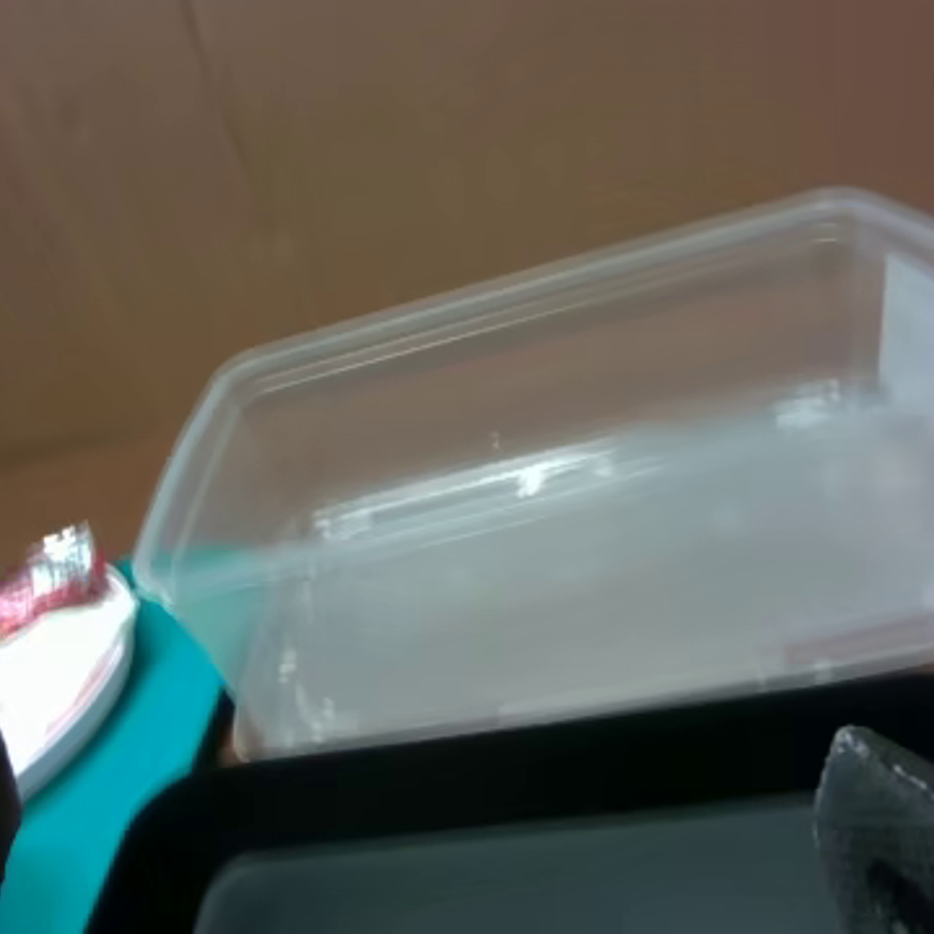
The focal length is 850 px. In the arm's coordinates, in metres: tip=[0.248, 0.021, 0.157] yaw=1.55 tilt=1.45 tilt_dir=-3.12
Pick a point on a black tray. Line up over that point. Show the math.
Black tray: pixel (457, 834)
Spot straight below the gripper: below the picture
Gap right in the picture ≈ -0.036 m
Gap up in the picture ≈ 0.112 m
Picture right, in the arm's axes = (cos(yaw), sin(yaw)) = (cos(1.55), sin(1.55)) = (0.021, 1.000)
Picture up, in the arm's axes = (-sin(yaw), cos(yaw)) = (-1.000, 0.021)
Move = gap right × picture right + gap up × picture up = -0.036 × (0.021, 1.000) + 0.112 × (-1.000, 0.021) = (-0.113, -0.034) m
Goal = tip + move = (0.248, 0.021) + (-0.113, -0.034) = (0.135, -0.013) m
Distance to move = √((-0.113)² + (-0.034)²) = 0.118 m
Lined up to begin with (within 0.02 m)? 0.118 ≥ 0.02, so no
